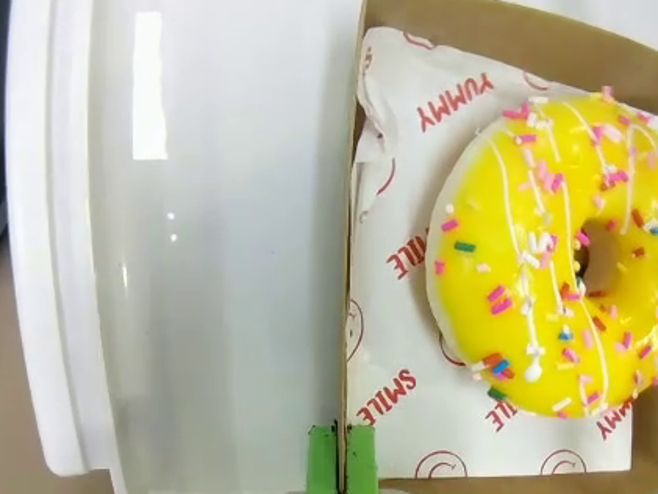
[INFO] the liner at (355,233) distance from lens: 151 mm
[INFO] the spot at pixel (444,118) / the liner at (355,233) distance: 40 mm
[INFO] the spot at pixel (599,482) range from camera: 166 mm
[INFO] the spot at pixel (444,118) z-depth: 150 mm
